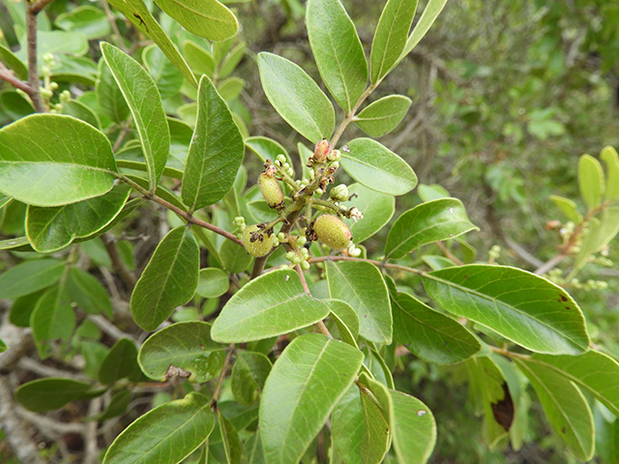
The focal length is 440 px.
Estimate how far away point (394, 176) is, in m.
0.121
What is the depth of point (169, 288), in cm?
12.0
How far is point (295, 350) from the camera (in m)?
0.092
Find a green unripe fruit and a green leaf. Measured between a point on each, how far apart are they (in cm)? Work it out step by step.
Green unripe fruit: at (333, 232), depth ≈ 10.4 cm
Green leaf: at (513, 306), depth ≈ 11.7 cm
Offset across the image ≈ 5.2 cm
Depth offset = 11.7 − 10.4 = 1.3 cm
Straight-line distance = √(offset across the image² + depth offset²) = √(5.2² + 1.3²) = 5.4 cm
